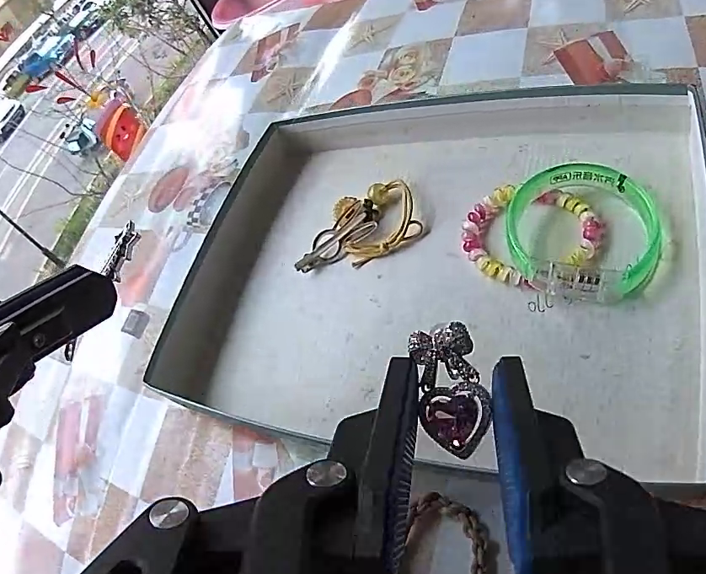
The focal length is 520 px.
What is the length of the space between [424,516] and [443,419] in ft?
0.384

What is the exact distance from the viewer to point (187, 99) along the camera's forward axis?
52.7 centimetres

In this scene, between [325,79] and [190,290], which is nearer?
[190,290]

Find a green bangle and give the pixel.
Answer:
(588, 227)

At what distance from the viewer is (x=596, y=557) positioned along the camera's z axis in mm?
62

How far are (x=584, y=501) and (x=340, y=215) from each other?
256 mm

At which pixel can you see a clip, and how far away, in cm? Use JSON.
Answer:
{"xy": [373, 222], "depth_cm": 30.6}

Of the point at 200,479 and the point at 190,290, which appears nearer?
the point at 200,479

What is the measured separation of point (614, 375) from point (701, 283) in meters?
0.062

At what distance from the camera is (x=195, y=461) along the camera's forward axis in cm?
28.9

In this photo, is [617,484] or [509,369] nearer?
[617,484]

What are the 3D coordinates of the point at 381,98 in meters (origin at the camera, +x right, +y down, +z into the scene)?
(0.019, -0.147, 0.388)

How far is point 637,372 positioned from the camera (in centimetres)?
19.9

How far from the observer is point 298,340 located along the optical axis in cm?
29.6

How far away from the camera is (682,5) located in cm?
29.8

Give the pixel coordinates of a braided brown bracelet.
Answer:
(441,564)

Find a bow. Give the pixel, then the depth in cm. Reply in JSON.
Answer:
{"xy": [453, 399], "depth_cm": 12.1}

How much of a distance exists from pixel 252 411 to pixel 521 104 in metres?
0.237

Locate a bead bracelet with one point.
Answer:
(487, 244)

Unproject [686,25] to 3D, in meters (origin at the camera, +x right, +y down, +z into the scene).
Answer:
(0.239, -0.193, 0.287)

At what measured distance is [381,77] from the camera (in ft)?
1.327

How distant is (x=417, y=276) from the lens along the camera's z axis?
279 millimetres
